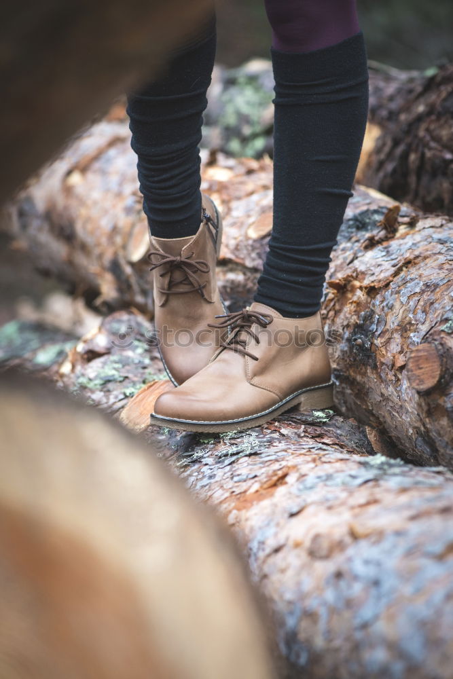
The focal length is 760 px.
how far the laced bow knot located at (242, 329) from the black knee-high sock located at (312, 168)
Report lengths in inches. Digits only.
9.4
nearer the camera? the brown leather boot located at (187, 296) or the black knee-high sock located at (312, 168)
black knee-high sock
how far is it the brown leather boot located at (187, 296) to the spot at pixel (278, 392)
Report lengths in inches. Digits only.
7.9
